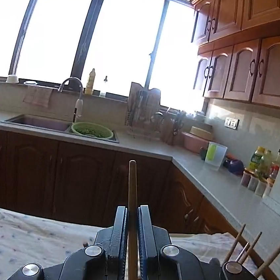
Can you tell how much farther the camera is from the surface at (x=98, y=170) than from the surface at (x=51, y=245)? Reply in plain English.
The surface at (x=98, y=170) sits 0.85 m further back.

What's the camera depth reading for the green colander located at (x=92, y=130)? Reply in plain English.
It's 1.41 m away.

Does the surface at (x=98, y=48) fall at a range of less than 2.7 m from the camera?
yes

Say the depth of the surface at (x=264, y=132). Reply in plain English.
The surface at (x=264, y=132) sits about 1.20 m away.

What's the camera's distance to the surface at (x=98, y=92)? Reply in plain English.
Maybe 1.73 m.

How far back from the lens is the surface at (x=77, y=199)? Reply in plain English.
Roughly 1.24 m from the viewpoint.

